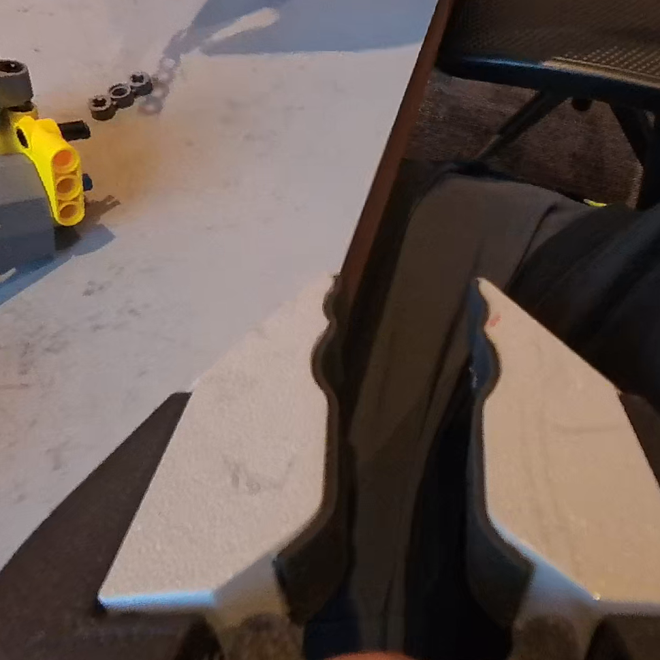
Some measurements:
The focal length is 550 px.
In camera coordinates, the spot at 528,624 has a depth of 57 millimetres.
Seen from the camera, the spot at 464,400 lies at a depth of 190 millimetres.
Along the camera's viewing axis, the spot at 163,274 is 164 millimetres out.
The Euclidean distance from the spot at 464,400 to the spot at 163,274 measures 106 millimetres.
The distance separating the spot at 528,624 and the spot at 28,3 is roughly 268 millimetres.
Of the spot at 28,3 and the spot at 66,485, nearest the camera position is the spot at 66,485.
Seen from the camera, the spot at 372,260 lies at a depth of 248 millimetres.
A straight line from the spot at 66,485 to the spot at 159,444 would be 61 millimetres long.
